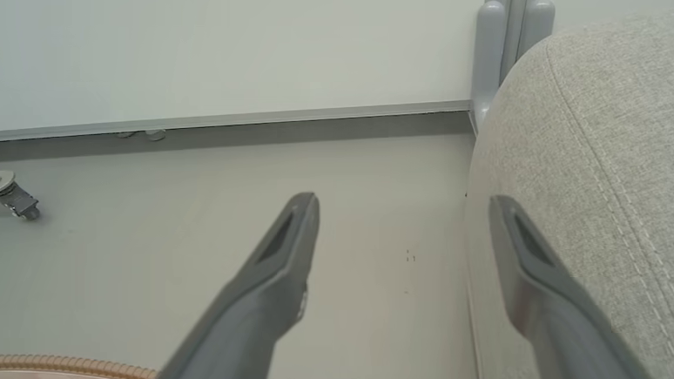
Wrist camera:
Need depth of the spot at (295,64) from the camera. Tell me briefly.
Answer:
Looks like 63.7 centimeters.
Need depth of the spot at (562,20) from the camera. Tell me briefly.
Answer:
Looks like 55.3 centimeters.
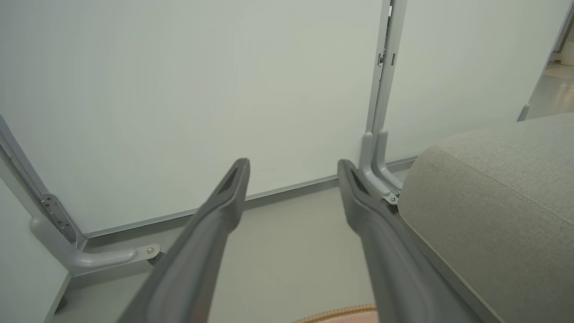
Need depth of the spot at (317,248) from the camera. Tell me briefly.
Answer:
Looks like 64.5 centimeters.
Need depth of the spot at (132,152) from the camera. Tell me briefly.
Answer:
Looks like 55.5 centimeters.
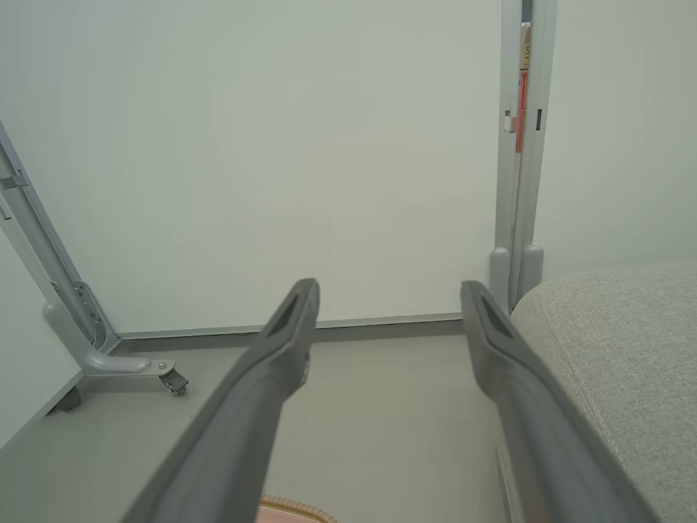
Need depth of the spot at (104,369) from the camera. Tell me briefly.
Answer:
Looks like 79.8 centimeters.
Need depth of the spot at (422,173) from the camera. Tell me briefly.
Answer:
Looks like 65.6 centimeters.
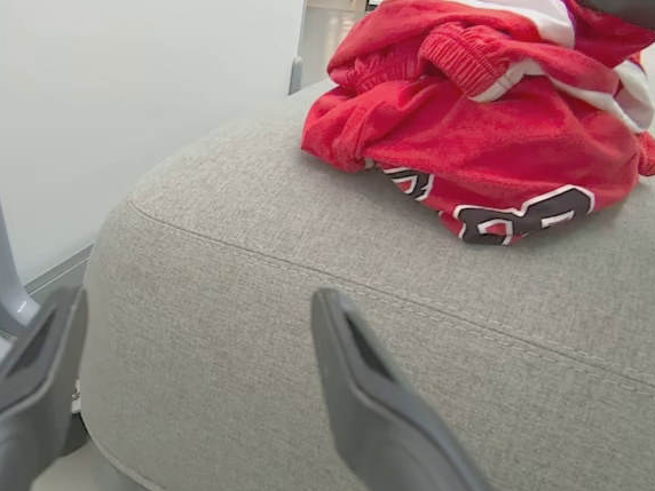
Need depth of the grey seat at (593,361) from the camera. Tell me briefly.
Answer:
Looks like 28.6 centimeters.
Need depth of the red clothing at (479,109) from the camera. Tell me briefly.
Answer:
Looks like 31.4 centimeters.
